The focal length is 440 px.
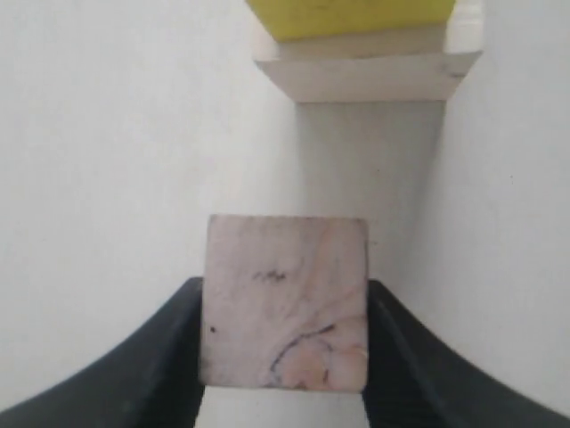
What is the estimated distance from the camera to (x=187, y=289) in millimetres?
108

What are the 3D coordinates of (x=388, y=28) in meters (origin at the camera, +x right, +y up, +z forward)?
(0.035, 0.055, 0.146)

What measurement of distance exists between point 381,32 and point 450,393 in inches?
4.56

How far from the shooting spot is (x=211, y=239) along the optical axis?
0.335 ft

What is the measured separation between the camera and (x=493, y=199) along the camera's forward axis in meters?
0.22

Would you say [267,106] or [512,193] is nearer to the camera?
[512,193]

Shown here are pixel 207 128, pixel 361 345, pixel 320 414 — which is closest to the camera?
pixel 320 414

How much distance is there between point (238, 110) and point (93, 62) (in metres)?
0.10

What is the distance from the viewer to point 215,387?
0.224ft

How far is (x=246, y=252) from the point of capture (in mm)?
101

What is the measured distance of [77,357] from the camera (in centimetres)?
27.5

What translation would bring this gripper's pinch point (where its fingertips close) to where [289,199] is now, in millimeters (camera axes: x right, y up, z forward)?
(1, 29, 123)

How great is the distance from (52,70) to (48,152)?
0.05 m

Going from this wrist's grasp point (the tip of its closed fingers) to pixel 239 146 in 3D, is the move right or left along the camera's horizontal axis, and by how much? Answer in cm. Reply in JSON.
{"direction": "left", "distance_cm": 2.7}

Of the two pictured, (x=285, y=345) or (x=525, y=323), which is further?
(x=525, y=323)

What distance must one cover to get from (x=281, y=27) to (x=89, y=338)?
0.743ft

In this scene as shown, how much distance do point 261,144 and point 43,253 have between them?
6.18 inches

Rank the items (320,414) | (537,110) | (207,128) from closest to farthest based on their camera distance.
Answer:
(320,414) → (537,110) → (207,128)

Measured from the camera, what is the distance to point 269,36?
15.8 centimetres

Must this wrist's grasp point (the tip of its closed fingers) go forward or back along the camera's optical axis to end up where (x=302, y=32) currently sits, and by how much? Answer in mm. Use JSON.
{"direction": "forward", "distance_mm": 29}

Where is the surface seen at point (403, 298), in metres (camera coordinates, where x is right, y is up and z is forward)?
(0.063, -0.055, 0.231)

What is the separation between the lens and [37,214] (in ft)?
0.91

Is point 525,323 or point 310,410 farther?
point 525,323

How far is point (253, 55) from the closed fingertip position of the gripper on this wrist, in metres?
0.09

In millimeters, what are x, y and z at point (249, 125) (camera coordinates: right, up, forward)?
(-19, 39, 247)

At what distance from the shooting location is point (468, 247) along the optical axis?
22.4 centimetres

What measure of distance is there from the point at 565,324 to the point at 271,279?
0.613ft
